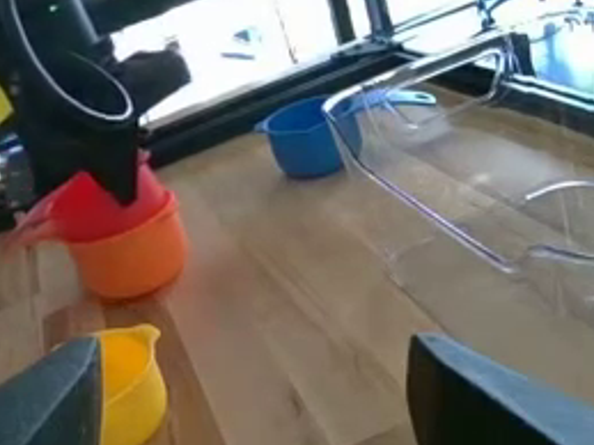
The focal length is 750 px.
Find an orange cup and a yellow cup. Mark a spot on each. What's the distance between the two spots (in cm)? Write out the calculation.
Orange cup: pixel (129, 262), depth ≈ 50.5 cm
Yellow cup: pixel (136, 395), depth ≈ 36.8 cm
Difference across the image ≈ 6.3 cm
Depth difference = 50.5 - 36.8 = 13.7 cm
Distance = √(difference across the image² + depth difference²) = √(6.3² + 13.7²) = 15.1 cm
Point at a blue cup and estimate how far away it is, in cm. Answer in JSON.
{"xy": [303, 145], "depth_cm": 59.7}
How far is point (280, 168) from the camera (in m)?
0.656
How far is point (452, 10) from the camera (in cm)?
340.2
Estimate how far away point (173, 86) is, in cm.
40.3
